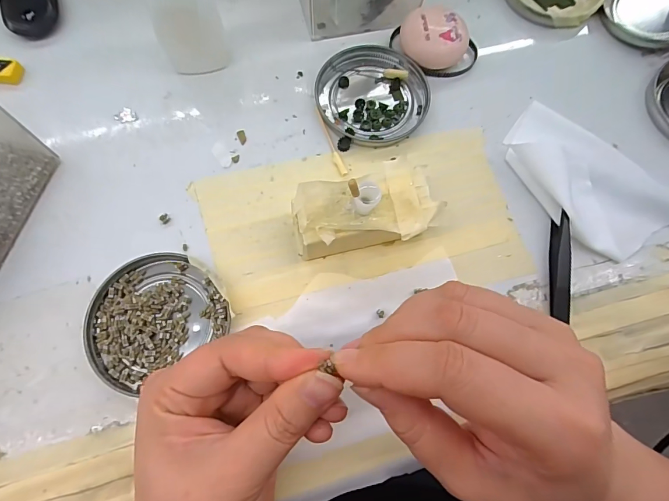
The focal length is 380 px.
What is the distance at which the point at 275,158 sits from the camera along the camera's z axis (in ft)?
0.854

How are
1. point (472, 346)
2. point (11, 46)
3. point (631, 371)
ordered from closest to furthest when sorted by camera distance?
point (472, 346)
point (631, 371)
point (11, 46)

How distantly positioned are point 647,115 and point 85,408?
41.9 cm

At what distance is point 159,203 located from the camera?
25.0 cm

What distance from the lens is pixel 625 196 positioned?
0.839 feet

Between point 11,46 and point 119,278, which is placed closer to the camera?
point 119,278

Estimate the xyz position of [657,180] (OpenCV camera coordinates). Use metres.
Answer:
(0.221, -0.048, 0.262)

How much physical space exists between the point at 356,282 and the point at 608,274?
163mm

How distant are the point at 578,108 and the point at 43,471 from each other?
1.336 feet

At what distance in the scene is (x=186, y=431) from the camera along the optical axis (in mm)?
155

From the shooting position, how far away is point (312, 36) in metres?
0.290

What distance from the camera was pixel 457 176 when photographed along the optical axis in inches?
10.29

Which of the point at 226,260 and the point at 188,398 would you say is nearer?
the point at 188,398

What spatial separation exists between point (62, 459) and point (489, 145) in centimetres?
32.2

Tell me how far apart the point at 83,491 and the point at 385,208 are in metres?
0.218

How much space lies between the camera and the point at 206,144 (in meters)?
0.261

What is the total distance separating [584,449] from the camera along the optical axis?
11.3 cm

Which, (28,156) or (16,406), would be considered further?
(28,156)

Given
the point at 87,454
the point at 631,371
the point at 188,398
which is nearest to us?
the point at 188,398

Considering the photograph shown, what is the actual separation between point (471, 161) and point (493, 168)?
0.053 ft

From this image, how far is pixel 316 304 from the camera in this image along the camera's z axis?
0.765 ft

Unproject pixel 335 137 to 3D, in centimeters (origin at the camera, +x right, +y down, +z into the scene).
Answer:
(0.1, -7.9, 26.4)

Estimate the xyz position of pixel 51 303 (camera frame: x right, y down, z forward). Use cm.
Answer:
(-17.1, 3.2, 23.0)
